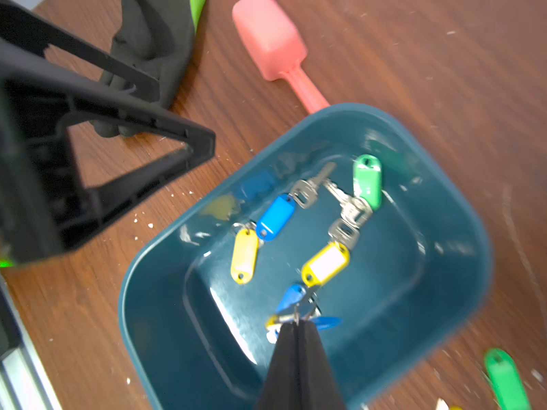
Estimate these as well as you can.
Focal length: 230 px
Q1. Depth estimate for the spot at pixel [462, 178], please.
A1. Roughly 8 in.

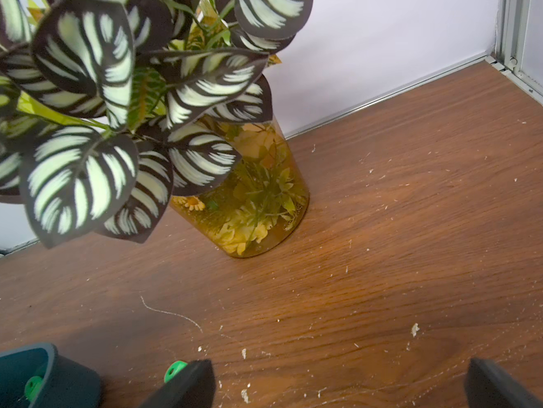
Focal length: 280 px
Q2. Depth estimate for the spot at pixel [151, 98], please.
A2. Roughly 7 in.

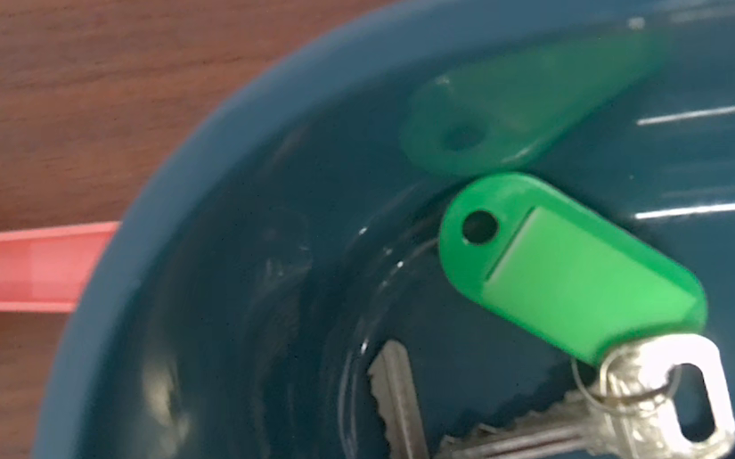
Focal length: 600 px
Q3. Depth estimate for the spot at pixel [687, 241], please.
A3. Roughly 4 in.

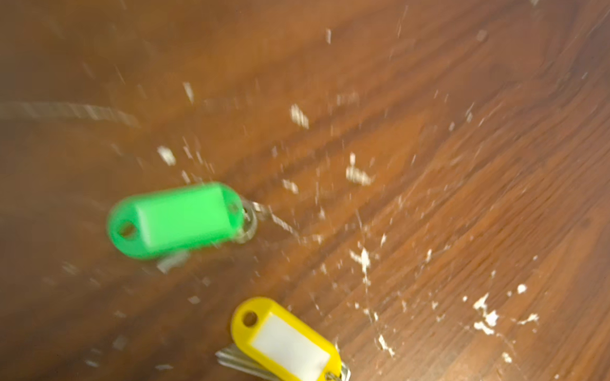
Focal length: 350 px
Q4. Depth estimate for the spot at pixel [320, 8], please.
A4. Roughly 7 in.

